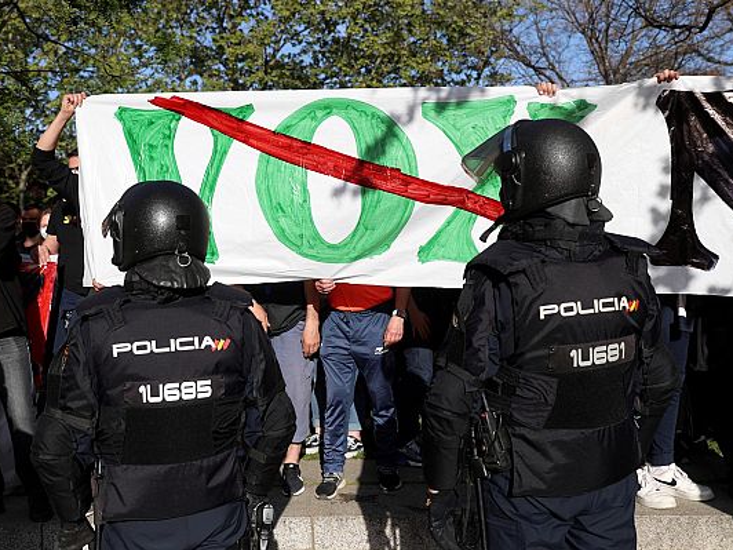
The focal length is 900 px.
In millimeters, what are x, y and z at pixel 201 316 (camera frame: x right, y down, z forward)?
(-543, 136, 2973)

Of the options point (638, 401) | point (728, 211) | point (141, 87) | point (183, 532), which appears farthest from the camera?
point (141, 87)

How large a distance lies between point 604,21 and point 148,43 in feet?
37.1

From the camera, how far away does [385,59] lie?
70.1ft

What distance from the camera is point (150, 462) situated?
2904 millimetres

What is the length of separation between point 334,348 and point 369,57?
16751 mm

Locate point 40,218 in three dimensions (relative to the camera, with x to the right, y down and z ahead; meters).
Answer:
(-3.19, -0.55, 8.81)

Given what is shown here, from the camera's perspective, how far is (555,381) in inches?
119

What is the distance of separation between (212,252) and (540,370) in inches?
115

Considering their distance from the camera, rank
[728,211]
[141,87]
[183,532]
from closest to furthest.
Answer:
1. [183,532]
2. [728,211]
3. [141,87]

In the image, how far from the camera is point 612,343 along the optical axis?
3.09 meters

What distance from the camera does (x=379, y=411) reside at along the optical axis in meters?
5.37

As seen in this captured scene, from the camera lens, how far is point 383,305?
214 inches

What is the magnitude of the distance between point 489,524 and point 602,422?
52cm

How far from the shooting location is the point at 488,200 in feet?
18.0

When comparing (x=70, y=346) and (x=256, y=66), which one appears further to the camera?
(x=256, y=66)

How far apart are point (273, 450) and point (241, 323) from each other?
0.48 m

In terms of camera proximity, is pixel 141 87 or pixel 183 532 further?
pixel 141 87

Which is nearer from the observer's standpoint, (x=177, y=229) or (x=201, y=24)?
(x=177, y=229)

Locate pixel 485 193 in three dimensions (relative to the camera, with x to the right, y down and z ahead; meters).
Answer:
(0.72, -0.49, 5.49)

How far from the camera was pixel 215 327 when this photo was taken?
2.98 m

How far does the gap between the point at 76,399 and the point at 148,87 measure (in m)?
17.4

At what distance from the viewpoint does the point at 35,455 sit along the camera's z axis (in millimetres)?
2911
